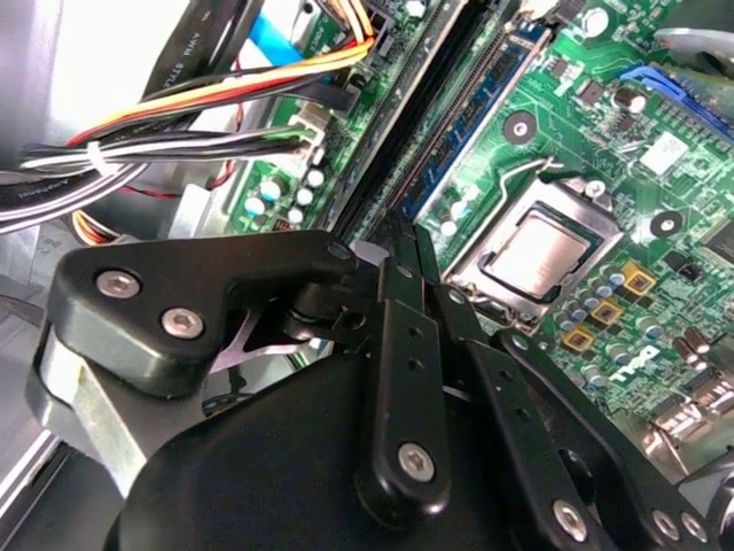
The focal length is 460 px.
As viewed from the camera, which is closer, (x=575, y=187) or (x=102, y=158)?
(x=102, y=158)

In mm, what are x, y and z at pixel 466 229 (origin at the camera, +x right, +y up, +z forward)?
(41, 18, 187)

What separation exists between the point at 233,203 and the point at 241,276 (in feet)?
0.360

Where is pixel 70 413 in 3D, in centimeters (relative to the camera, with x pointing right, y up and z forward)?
(-5.2, -2.5, 8.0)

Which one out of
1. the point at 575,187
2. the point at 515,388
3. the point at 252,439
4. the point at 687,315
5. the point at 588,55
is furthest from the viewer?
the point at 687,315

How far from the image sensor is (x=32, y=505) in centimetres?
19.1

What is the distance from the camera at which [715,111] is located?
0.467ft

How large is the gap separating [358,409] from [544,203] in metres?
0.128

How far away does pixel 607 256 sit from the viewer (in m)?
0.187

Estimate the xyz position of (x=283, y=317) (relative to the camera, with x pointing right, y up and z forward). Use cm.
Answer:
(-2.0, -1.1, 11.1)

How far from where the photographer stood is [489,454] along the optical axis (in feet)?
0.269

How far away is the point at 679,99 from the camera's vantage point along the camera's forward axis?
144 millimetres

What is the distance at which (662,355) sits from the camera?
0.218 m

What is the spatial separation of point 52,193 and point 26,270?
4.8cm

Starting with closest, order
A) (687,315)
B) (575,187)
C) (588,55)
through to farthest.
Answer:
1. (588,55)
2. (575,187)
3. (687,315)

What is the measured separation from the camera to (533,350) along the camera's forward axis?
0.399ft

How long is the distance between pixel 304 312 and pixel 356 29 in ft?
0.256

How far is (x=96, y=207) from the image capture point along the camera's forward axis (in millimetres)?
207

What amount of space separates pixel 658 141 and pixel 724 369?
119 millimetres

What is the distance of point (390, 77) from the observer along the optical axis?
156 mm

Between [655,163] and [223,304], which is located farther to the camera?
[655,163]

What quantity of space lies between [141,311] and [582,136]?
0.158 meters

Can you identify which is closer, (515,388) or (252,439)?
(252,439)
